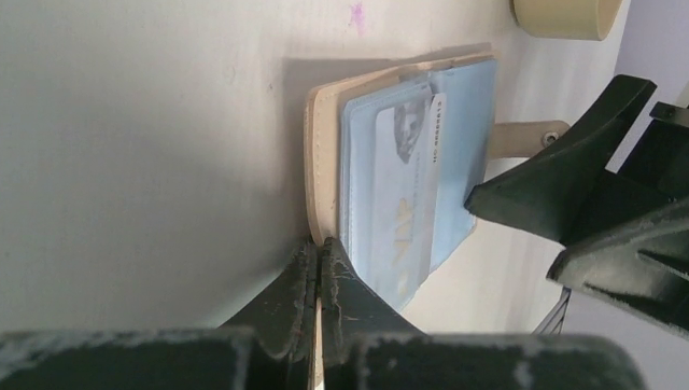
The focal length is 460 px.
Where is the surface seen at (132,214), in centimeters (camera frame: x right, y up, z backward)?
(-4.6, -0.4, -9.9)

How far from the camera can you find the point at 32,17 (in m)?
0.076

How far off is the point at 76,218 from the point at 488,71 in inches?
7.79

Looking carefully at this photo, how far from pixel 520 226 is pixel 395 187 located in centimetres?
11.7

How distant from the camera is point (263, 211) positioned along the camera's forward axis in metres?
0.133

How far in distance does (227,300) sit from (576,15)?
0.710ft

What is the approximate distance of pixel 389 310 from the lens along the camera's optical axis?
0.090 m

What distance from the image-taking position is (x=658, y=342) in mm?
661

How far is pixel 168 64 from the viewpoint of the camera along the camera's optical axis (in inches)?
3.88

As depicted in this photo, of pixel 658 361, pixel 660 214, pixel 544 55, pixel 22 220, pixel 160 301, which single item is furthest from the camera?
pixel 658 361

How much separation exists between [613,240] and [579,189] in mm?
80

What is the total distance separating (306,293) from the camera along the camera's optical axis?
0.329 feet

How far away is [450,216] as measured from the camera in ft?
0.742

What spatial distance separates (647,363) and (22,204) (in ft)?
2.624

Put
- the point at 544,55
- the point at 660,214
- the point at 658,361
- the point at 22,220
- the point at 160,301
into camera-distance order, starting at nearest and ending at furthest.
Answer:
the point at 22,220 < the point at 160,301 < the point at 660,214 < the point at 544,55 < the point at 658,361

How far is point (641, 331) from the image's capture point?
0.671m

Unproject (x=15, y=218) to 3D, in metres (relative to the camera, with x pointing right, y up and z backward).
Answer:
(-0.059, -0.004, -0.080)

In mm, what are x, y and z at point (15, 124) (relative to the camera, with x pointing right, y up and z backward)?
(-57, 12, -77)

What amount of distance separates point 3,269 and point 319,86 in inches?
3.40

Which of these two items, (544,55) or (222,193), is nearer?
(222,193)

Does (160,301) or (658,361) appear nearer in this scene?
(160,301)

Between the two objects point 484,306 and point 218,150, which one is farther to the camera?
point 484,306

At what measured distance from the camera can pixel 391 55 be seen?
0.555ft
